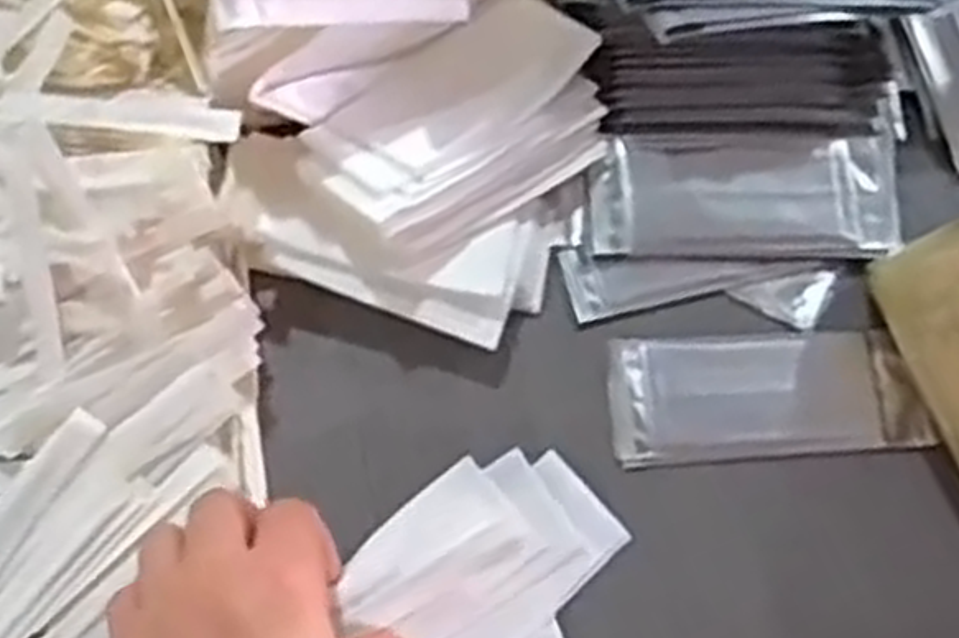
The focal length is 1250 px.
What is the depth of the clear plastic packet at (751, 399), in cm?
48.5
